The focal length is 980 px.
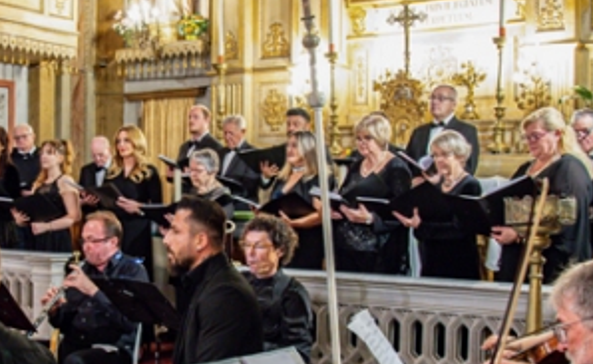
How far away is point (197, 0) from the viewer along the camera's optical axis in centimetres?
1152

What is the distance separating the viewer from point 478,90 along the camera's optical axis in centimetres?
968

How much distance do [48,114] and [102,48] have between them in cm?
113

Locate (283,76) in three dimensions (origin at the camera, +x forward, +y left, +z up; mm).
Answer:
(10716, 145, 1158)

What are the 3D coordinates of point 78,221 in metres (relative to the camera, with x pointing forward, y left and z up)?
(7.12, 1.61, -0.30)

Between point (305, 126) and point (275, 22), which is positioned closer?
point (305, 126)

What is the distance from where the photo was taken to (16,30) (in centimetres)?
1076

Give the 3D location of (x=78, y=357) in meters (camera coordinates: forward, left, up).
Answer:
(5.00, 1.12, -0.90)

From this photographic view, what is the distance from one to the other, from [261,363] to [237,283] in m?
0.67

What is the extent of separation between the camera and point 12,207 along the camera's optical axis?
701 cm

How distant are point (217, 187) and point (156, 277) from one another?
6.63 feet

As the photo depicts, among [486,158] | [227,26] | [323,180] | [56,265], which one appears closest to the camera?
[323,180]

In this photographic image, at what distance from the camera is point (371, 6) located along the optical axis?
33.8ft

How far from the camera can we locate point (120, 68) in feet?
40.0

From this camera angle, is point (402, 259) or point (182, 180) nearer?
point (402, 259)

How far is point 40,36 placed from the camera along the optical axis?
11124 mm

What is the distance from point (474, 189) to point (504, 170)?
3718mm

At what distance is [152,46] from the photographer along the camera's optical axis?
1171 centimetres

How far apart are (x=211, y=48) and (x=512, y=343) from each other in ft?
27.6

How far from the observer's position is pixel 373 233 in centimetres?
594

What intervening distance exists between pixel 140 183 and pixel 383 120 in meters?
2.25

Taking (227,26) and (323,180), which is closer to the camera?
(323,180)

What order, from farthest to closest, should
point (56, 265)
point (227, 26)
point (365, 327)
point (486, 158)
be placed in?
point (227, 26), point (486, 158), point (56, 265), point (365, 327)
